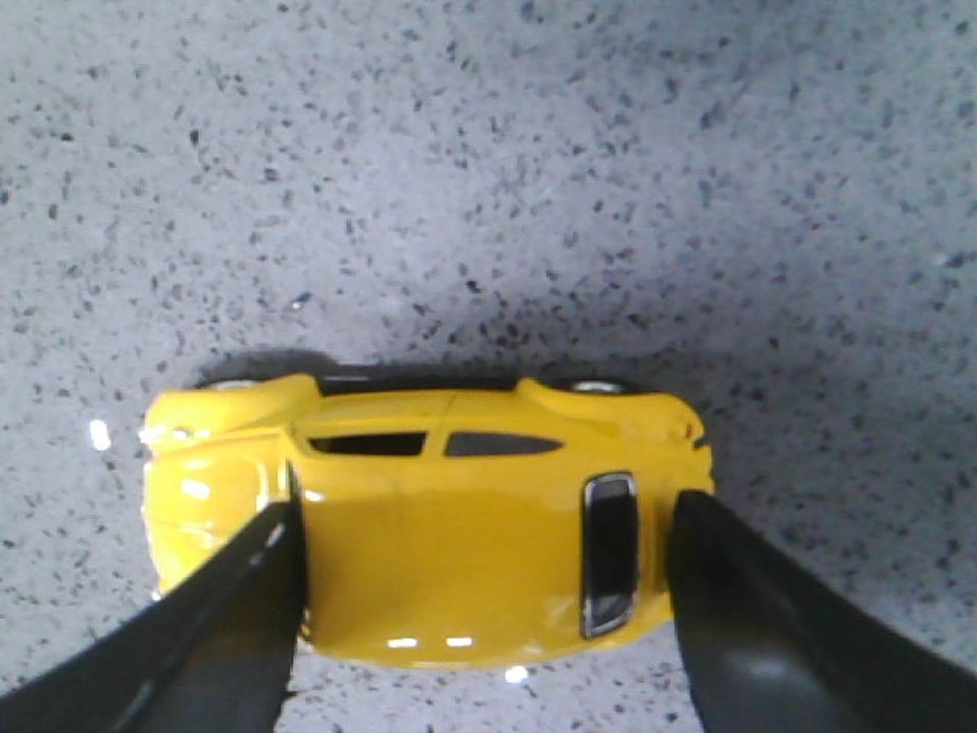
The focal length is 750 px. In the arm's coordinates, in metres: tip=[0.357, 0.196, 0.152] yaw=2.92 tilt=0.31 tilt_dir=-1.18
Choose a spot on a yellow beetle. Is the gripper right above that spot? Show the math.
Yellow beetle: at (486, 526)
Going straight down, the gripper lands at: (502, 555)
Offset right in the image ~ -0.002 m
Offset up in the image ~ 0.007 m
Image right, in the arm's axes = (cos(yaw), sin(yaw)) = (cos(2.92), sin(2.92)) = (-0.976, 0.220)
Image up, in the arm's axes = (-sin(yaw), cos(yaw)) = (-0.220, -0.976)
Move = offset right * image right + offset up * image up = -0.002 * (-0.976, 0.220) + 0.007 * (-0.220, -0.976) = (0.000, -0.007) m
Goal = tip + move = (0.357, 0.196) + (0.000, -0.007) = (0.357, 0.189) m
Distance to move = sqrt(0.000**2 + (-0.007)**2) = 0.007 m
Lined up (within 0.02 m)? 0.007 < 0.02, so yes
